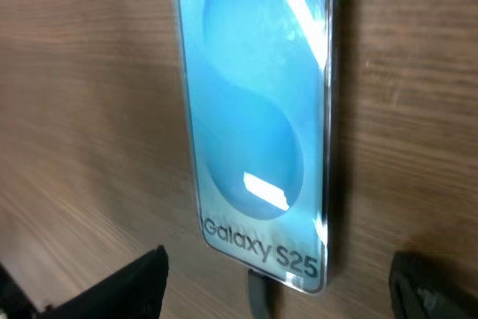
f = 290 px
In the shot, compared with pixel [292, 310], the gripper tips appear higher.
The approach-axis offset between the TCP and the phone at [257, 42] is 3.5 centimeters.
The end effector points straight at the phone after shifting 0.8 centimeters to the left and 6.6 centimeters up.
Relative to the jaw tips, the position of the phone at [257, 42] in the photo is higher.
